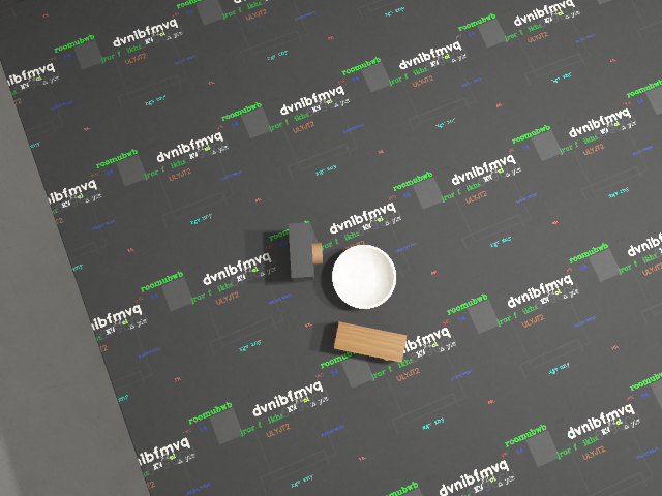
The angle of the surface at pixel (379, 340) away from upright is 90°.
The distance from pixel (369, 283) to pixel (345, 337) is 3.3 inches.
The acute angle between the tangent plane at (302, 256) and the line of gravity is 90°.
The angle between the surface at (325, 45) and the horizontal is 0°.
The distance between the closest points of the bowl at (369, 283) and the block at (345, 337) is 0.9 inches.
